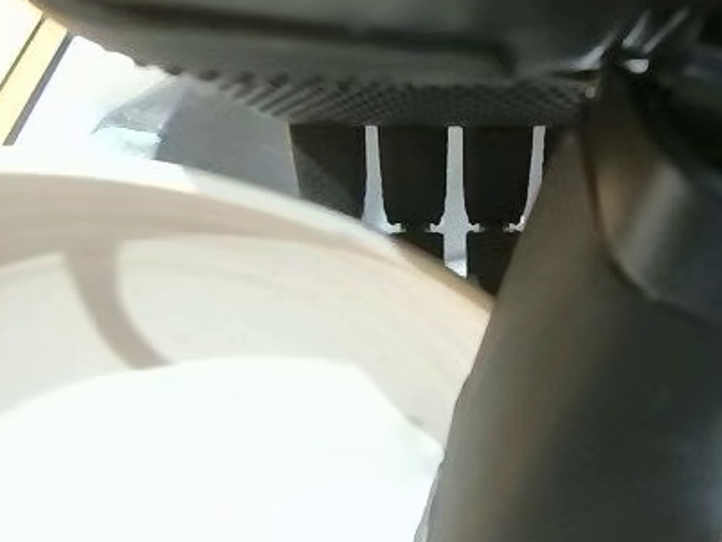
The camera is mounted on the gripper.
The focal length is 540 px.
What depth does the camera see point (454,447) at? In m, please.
0.080 metres
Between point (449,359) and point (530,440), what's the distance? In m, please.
0.053 metres
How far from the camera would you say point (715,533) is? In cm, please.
6.3 centimetres
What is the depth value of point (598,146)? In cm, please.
5.2 centimetres
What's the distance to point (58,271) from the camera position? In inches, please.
5.0 inches
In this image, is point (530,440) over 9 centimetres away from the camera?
no
